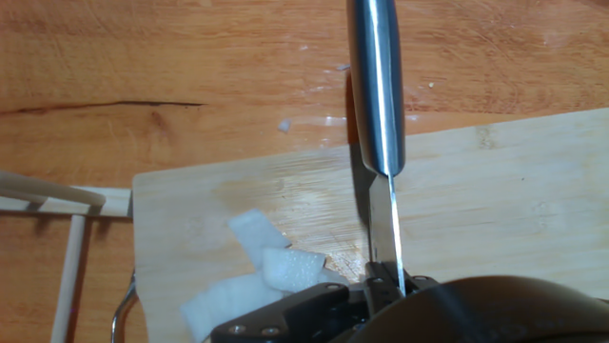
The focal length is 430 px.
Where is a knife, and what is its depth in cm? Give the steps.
Pixel: (373, 17)
Edge pixels: (361, 148), (403, 146)
Size in the image = √((403 - 361)² + (148 - 146)²) = 42 px
True size ≈ 1.7 cm
Depth = focal length · true size / size in the image = 430 · 1.7 / 42 = 17.4 cm
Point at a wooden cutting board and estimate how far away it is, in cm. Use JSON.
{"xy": [504, 182], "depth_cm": 27.4}
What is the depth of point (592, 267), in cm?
26.0
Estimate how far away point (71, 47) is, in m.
0.343
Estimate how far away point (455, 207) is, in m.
0.273
